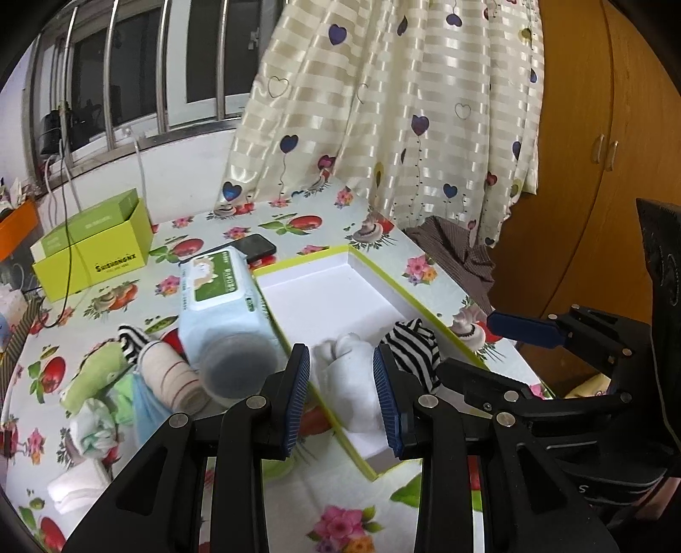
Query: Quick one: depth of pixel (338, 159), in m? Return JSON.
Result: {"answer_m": 0.580}
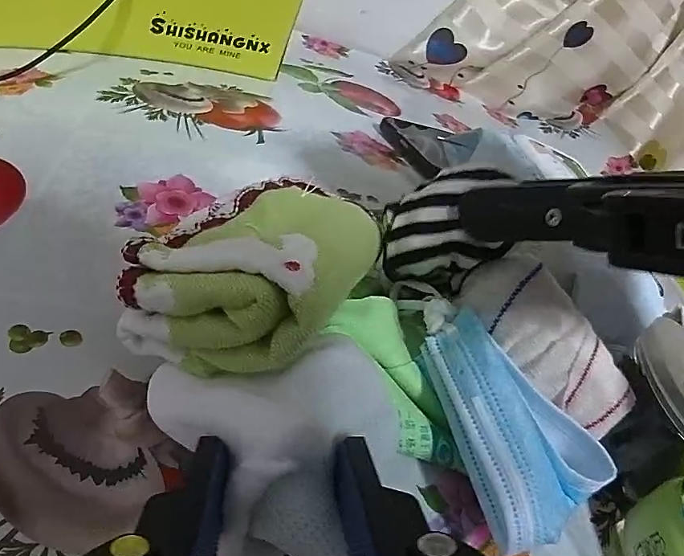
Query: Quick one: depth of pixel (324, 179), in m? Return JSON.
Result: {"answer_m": 0.279}
